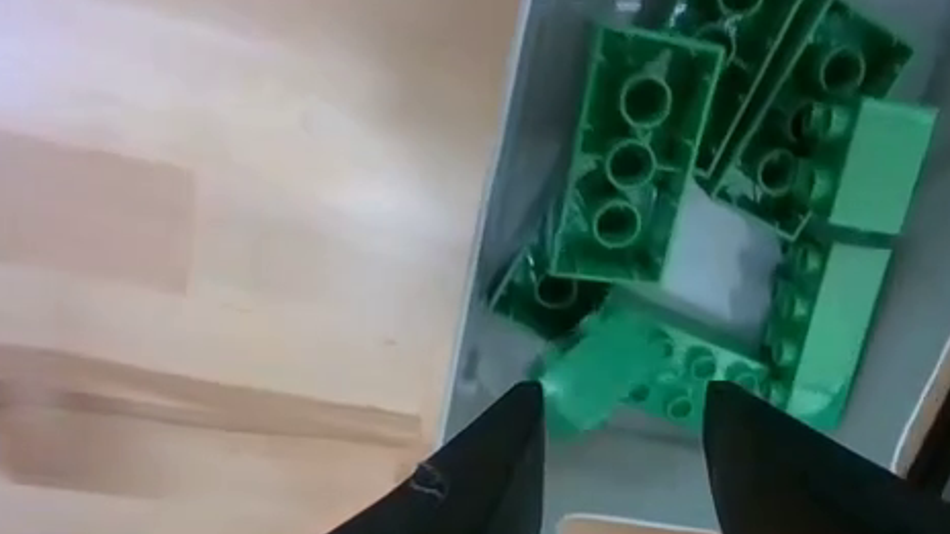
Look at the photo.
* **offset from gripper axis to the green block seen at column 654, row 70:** 0.9 centimeters to the right, 5.1 centimeters up
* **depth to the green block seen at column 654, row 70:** 16.5 centimeters
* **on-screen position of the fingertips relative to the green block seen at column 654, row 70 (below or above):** below
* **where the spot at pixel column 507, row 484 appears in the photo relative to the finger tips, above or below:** below
